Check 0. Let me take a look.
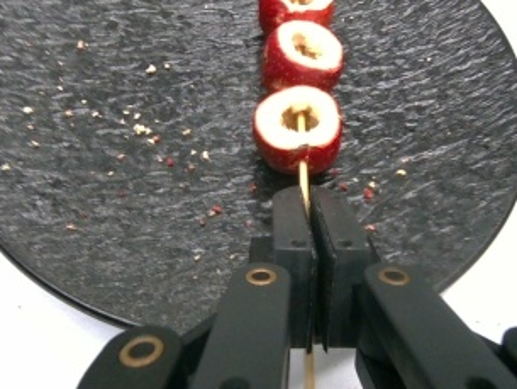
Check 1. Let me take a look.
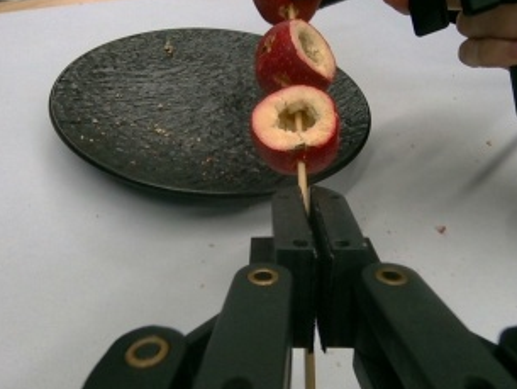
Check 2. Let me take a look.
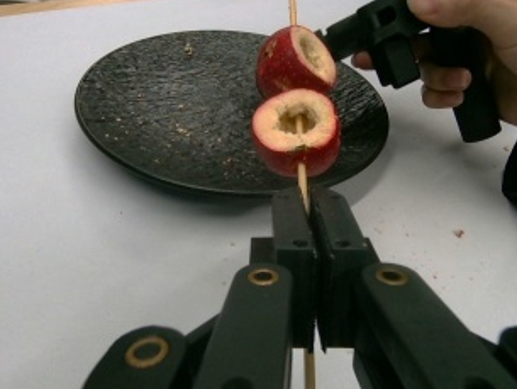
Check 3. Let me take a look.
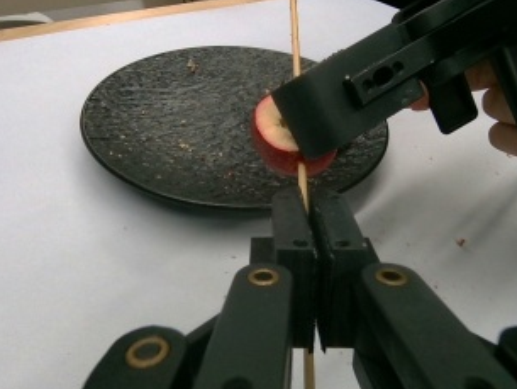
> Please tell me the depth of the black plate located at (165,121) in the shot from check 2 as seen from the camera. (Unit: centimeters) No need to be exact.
24 centimetres.
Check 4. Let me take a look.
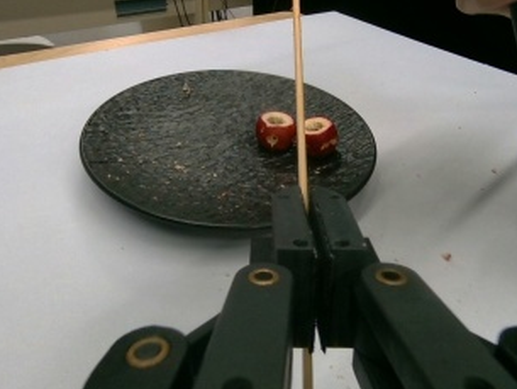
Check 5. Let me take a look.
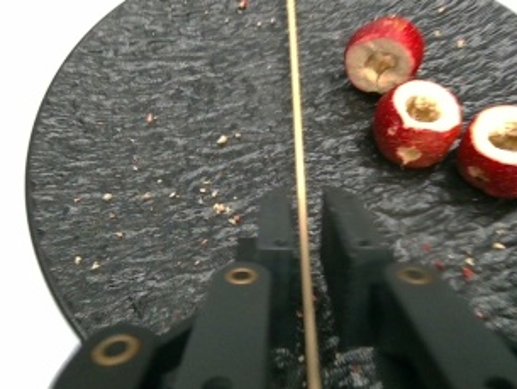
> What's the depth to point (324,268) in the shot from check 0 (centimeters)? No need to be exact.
8 centimetres.
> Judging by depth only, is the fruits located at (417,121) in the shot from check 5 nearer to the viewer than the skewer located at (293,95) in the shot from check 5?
Yes.
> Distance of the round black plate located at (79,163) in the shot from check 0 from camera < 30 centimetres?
Yes.
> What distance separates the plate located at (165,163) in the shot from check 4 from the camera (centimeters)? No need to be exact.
25 centimetres.
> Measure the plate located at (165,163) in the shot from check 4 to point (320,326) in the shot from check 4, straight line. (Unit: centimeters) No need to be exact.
19 centimetres.
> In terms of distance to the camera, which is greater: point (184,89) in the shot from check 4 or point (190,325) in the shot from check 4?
Point (184,89) in the shot from check 4.
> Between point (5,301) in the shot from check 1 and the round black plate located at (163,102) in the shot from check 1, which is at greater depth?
The round black plate located at (163,102) in the shot from check 1.
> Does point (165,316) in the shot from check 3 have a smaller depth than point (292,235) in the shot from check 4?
No.
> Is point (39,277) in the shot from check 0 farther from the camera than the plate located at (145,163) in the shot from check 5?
No.
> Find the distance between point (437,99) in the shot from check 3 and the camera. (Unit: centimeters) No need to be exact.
15 centimetres.
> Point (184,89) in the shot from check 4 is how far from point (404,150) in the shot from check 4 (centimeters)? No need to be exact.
20 centimetres.
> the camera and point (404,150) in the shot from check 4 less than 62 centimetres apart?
Yes.
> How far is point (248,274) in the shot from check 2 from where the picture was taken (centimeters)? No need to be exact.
7 centimetres.
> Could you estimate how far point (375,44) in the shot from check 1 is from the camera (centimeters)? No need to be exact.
40 centimetres.
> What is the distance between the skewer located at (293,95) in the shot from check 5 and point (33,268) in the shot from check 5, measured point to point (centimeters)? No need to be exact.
12 centimetres.
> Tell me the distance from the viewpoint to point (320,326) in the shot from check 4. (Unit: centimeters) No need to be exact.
8 centimetres.
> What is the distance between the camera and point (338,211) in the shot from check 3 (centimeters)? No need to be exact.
9 centimetres.
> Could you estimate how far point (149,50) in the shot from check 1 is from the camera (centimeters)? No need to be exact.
29 centimetres.
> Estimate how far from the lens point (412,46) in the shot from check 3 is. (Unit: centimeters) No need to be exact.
10 centimetres.
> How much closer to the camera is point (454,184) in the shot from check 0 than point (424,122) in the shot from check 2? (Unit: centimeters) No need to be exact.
17 centimetres.
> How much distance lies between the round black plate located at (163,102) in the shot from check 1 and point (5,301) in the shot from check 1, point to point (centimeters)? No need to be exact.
15 centimetres.
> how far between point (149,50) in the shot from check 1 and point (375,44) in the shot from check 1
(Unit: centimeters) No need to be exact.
25 centimetres.
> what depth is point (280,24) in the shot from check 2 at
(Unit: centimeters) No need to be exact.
42 centimetres.
